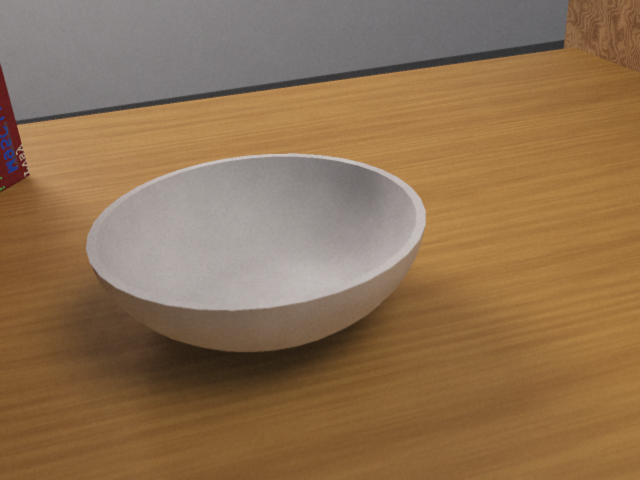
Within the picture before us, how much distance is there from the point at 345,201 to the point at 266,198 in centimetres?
3.3

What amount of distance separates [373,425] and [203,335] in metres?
0.053

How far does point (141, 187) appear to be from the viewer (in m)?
0.269

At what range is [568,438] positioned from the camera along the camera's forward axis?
0.193 m

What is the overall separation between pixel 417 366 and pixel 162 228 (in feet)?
0.364

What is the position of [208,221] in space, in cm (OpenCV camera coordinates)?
(-4.3, -0.7, 28.5)

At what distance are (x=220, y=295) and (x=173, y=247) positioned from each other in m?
0.031

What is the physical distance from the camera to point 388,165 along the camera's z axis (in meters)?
0.360

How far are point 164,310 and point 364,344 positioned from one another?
67mm

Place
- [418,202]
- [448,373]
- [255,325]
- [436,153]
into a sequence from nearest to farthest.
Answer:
[255,325]
[448,373]
[418,202]
[436,153]

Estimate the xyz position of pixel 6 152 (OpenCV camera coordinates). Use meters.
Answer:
(-0.153, -0.043, 0.357)

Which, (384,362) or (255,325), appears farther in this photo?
(384,362)

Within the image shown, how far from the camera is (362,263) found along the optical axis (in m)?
0.263

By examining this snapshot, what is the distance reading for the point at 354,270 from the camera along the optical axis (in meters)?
0.263

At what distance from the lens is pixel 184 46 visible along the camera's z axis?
3483 millimetres

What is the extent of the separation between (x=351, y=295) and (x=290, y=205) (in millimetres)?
94

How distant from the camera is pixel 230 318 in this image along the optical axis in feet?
0.644

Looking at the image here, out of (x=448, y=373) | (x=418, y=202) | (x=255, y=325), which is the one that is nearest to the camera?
(x=255, y=325)

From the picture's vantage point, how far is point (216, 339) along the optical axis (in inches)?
8.05

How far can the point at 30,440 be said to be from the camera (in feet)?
0.667

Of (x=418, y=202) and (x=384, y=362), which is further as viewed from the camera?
(x=418, y=202)

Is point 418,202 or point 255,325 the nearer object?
point 255,325

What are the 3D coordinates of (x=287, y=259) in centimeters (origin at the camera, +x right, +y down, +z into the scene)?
(-1.2, 0.7, 27.6)
